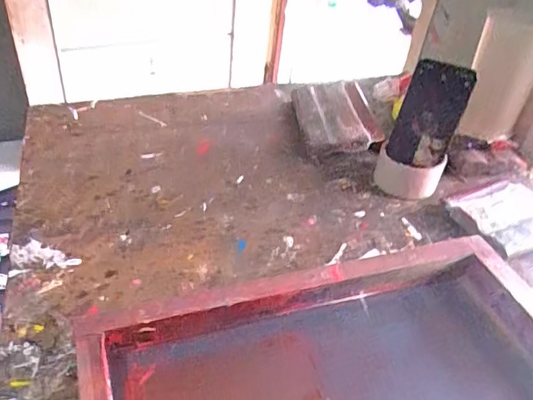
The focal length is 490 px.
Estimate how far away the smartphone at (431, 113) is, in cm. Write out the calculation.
Opposite edges: (450, 63), (410, 166)
Physical size across the line of sight ≈ 14.0 cm
Size in the image = √((450 - 410)² + (166 - 63)²) = 110 px
Depth = focal length · physical size / size in the image = 490 · 14.0 / 110 = 62.4 cm
